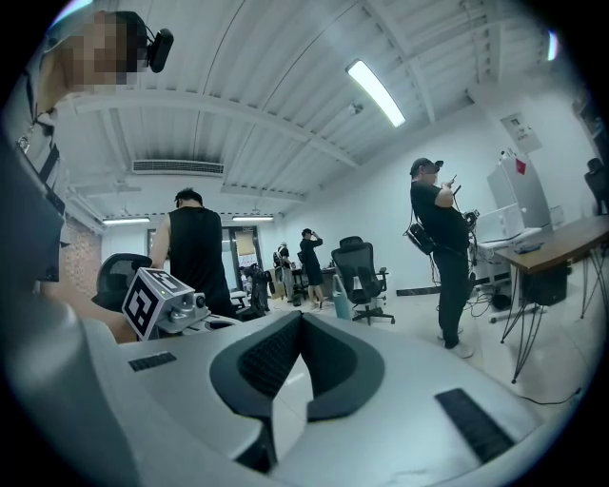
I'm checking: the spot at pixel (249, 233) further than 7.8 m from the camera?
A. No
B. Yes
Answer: A.
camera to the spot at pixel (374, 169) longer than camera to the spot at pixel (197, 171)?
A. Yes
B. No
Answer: A.
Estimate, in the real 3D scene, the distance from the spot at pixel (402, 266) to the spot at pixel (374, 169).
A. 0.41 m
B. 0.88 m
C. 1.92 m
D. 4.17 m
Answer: C.
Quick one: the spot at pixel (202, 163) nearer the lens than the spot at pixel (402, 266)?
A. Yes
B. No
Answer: A.
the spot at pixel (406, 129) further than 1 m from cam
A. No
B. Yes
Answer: B.
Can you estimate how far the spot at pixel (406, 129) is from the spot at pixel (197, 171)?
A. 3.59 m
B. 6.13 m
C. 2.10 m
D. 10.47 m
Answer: A.
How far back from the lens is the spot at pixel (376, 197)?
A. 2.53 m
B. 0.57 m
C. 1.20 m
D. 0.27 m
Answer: A.
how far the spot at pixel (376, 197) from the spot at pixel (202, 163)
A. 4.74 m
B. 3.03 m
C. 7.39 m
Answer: B.
